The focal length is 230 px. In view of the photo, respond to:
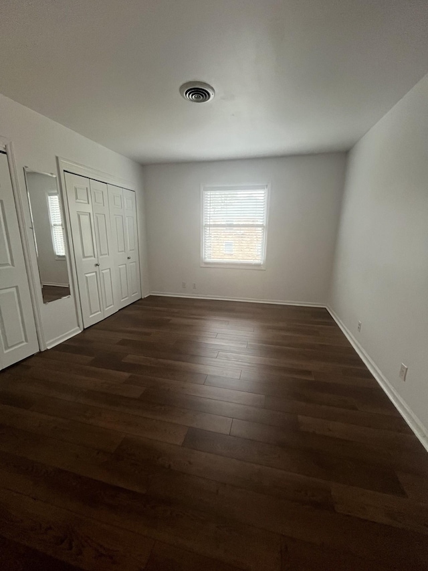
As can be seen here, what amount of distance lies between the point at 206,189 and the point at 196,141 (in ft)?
3.82

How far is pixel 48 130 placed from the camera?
262cm

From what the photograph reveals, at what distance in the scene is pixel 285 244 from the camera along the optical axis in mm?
4305

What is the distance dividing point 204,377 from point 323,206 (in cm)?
355

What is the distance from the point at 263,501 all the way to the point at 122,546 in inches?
27.9

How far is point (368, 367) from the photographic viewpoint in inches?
95.3

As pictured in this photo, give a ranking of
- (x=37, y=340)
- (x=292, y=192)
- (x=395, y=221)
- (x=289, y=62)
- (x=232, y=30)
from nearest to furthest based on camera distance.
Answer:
(x=232, y=30), (x=289, y=62), (x=395, y=221), (x=37, y=340), (x=292, y=192)

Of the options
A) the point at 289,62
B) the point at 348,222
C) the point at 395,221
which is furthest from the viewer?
the point at 348,222

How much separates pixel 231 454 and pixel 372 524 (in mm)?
760

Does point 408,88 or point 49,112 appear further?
point 49,112

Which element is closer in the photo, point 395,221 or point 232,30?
point 232,30

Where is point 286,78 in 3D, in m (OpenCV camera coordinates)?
(0.61, -1.73, 1.90)

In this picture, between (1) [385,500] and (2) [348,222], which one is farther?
(2) [348,222]

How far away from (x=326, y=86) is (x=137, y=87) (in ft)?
5.43

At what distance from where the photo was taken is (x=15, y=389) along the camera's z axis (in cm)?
207

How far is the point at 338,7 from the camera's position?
50.8 inches

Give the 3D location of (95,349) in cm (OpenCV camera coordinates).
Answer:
(-146, 78, 279)

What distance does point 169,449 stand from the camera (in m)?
1.51

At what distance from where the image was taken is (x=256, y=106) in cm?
233

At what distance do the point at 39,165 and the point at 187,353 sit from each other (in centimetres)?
272

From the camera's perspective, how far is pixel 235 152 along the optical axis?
3795mm

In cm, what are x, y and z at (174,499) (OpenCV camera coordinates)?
(-22, 116, 123)

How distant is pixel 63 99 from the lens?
2211mm
